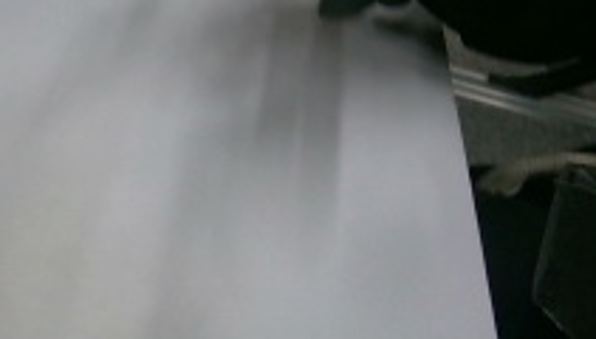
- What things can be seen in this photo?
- A plain white surface, dark blurry shapes at the top, a grey floor with a pale strip, and a dark object at the right.
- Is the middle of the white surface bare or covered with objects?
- Bare, with only shadows
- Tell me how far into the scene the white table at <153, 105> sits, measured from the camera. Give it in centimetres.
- 27.7 cm.
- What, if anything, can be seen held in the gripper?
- Nothing that can be seen
